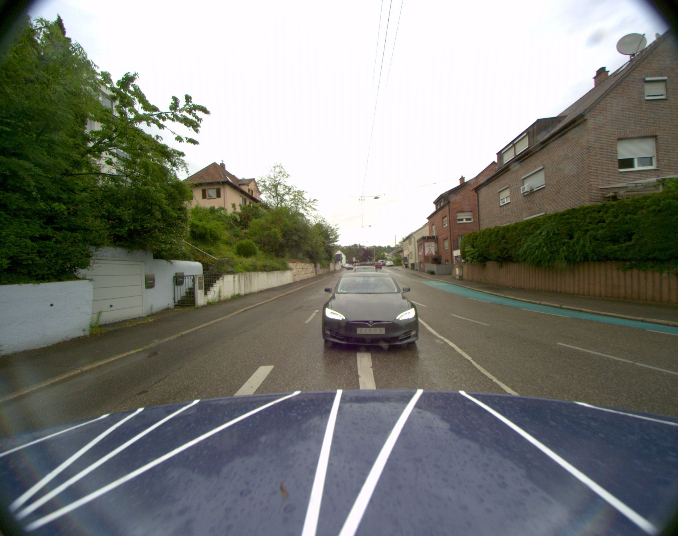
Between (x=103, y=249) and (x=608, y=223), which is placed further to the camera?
(x=608, y=223)

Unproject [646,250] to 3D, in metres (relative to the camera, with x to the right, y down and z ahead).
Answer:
(11.20, -0.76, 8.71)

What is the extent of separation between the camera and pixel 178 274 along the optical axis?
36.0 ft

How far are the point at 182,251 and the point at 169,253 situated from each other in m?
1.16

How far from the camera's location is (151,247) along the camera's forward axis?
8609mm

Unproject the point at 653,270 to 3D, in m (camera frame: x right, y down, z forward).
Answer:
(11.59, 0.00, 8.81)

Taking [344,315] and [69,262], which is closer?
[344,315]

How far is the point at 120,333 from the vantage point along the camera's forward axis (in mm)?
7104

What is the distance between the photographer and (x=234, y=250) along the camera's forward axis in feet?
61.5

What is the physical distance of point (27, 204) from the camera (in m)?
5.24

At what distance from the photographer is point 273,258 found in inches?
921

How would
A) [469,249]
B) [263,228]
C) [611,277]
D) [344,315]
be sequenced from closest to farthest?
[344,315] → [611,277] → [469,249] → [263,228]

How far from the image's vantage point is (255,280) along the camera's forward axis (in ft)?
53.5

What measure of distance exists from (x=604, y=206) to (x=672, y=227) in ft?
6.84

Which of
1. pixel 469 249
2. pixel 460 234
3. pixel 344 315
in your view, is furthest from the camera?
pixel 460 234

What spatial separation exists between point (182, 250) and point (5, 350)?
5.89m

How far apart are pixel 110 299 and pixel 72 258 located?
2.77m

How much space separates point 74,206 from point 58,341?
10.9 feet

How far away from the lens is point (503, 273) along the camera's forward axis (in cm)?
1519

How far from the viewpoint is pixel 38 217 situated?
5.16 m

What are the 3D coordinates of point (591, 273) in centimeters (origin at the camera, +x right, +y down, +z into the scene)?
(1101, 14, 1045)

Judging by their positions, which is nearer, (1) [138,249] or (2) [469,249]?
(1) [138,249]

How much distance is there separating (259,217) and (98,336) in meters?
20.9
